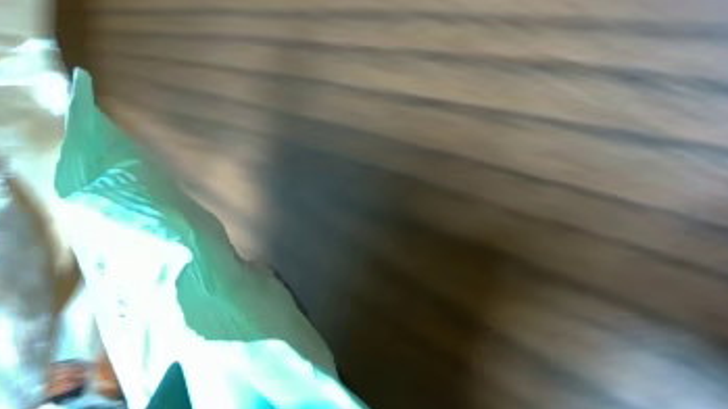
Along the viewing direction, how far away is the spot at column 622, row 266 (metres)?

around 0.098 m

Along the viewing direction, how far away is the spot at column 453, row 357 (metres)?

around 0.125 m

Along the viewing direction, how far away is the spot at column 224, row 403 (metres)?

around 0.080 m

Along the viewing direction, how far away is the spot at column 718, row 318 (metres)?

around 0.092 m

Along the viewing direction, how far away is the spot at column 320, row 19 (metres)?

around 0.127 m

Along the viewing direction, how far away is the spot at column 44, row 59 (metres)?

around 0.177 m

